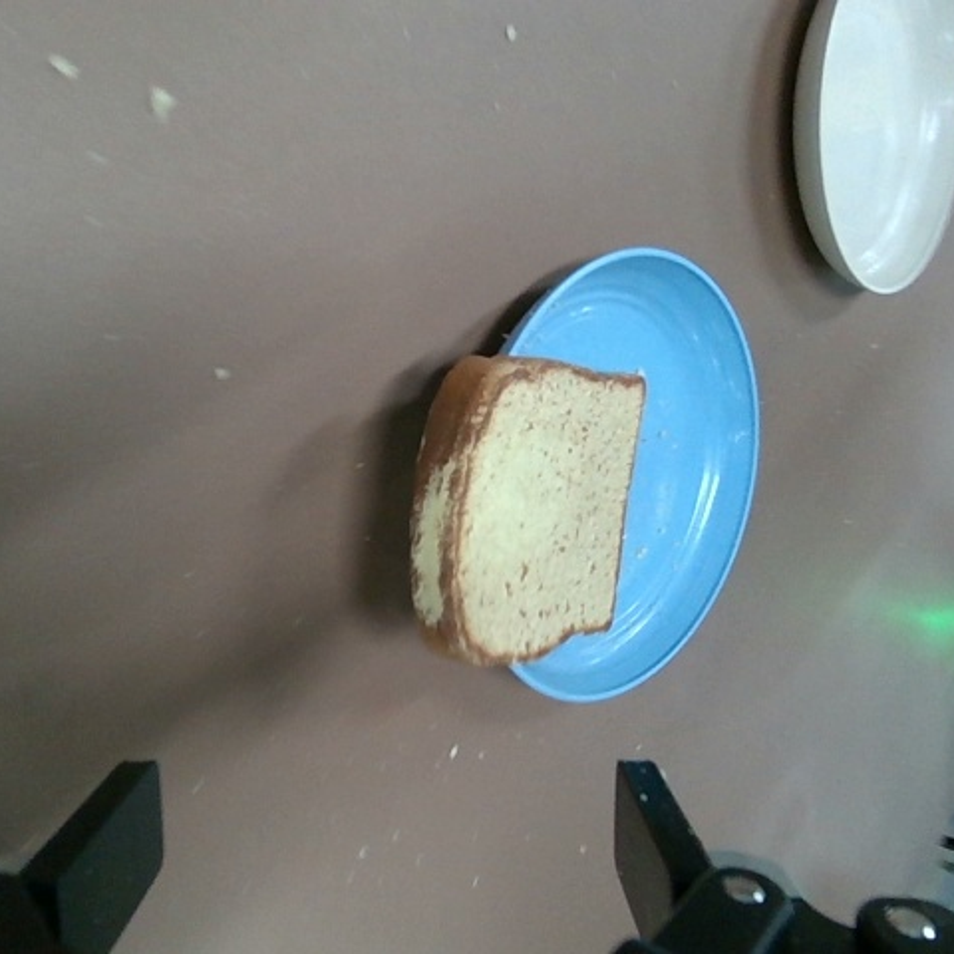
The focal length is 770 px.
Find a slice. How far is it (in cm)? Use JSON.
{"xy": [527, 452], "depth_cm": 25.8}
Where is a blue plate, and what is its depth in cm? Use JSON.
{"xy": [642, 313], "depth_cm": 35.2}
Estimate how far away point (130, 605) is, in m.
0.23
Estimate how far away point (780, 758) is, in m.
0.54
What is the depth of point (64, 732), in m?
0.22
